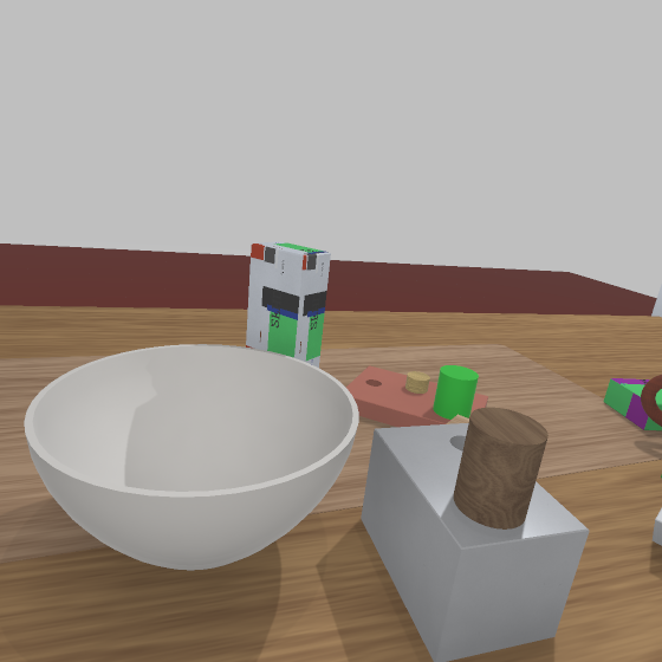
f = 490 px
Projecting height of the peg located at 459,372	1.3 inches
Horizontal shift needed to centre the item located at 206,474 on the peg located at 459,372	8.0 inches
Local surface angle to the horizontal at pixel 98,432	60°
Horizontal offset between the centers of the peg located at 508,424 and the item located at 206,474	5.0 inches
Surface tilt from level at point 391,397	0°
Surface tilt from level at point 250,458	48°
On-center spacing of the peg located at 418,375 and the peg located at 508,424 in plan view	8.0 inches
